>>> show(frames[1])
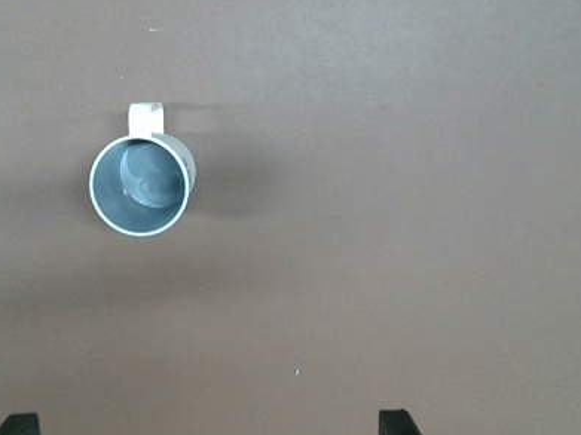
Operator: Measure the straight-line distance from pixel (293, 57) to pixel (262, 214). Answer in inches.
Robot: about 6.1 inches
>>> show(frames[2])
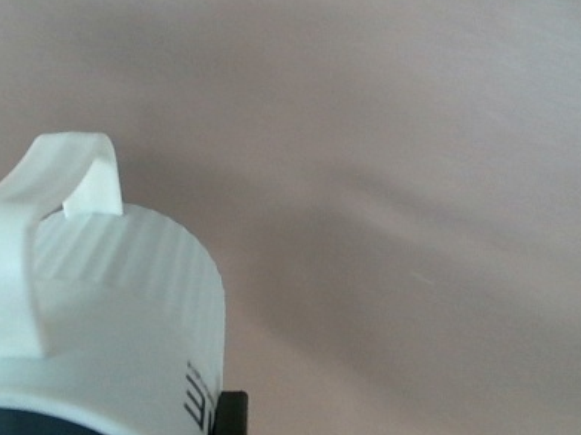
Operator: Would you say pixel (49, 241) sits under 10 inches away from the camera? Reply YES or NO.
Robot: YES
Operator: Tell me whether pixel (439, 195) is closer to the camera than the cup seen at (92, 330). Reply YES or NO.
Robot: NO
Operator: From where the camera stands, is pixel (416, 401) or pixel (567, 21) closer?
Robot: pixel (567, 21)
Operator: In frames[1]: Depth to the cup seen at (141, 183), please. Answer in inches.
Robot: about 21.8 inches
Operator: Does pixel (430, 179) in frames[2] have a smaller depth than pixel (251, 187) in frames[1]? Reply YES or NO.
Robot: YES
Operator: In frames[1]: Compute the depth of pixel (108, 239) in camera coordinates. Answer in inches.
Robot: about 22.4 inches
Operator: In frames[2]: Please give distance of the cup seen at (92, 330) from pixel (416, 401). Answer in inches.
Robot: about 8.9 inches
